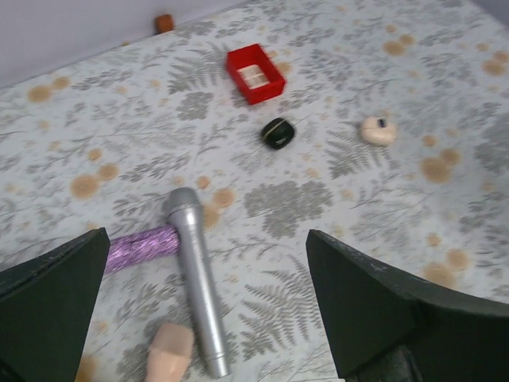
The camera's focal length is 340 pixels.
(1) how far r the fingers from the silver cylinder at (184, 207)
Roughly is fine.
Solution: 12 in.
